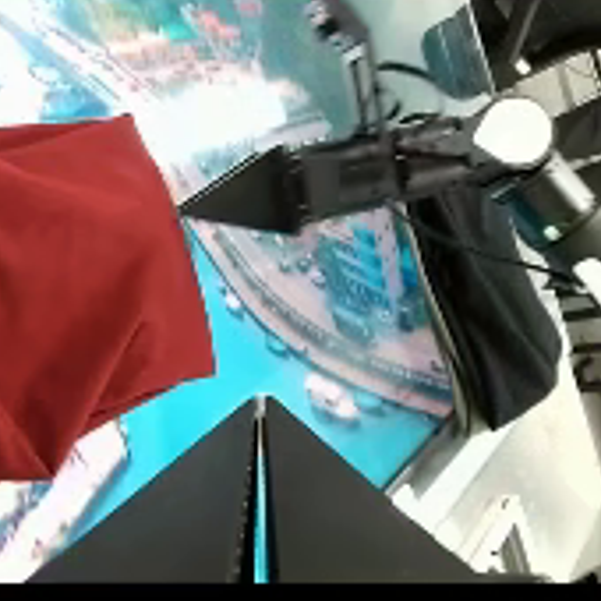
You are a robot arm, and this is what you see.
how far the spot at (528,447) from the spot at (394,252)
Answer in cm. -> Around 38.2 centimeters
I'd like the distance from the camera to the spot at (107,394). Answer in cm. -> Around 55.4 centimeters
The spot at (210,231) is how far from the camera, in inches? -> Around 27.0 inches
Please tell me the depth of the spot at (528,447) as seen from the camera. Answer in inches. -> Around 44.4 inches
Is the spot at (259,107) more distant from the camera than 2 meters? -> No
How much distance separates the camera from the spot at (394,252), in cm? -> Around 91.0 centimeters
